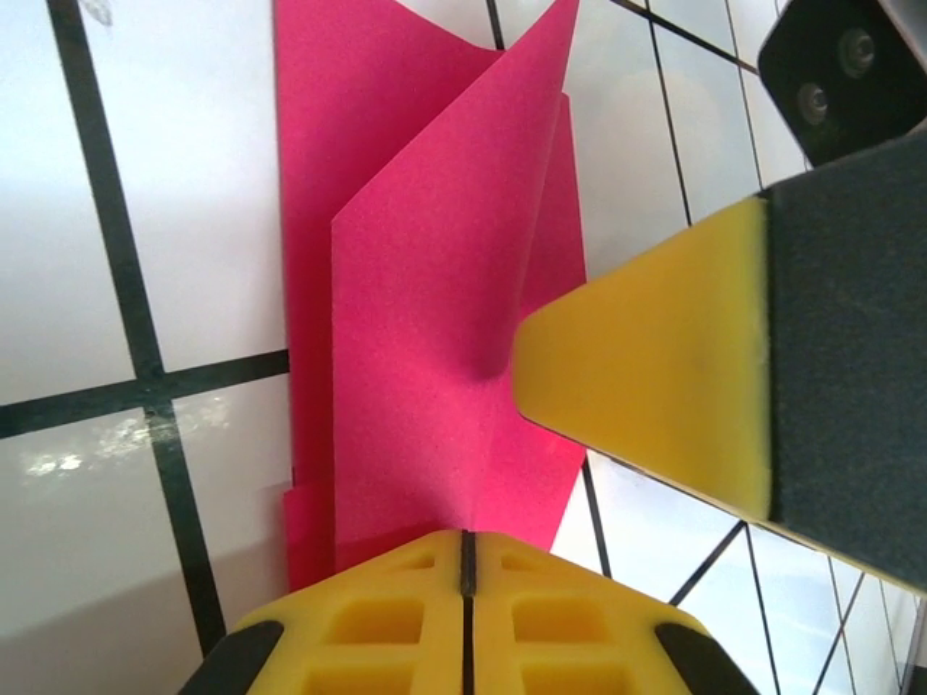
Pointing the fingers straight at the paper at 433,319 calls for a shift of 1 cm left and 3 cm up.
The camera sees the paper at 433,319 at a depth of 11 cm.
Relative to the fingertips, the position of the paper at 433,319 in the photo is higher.
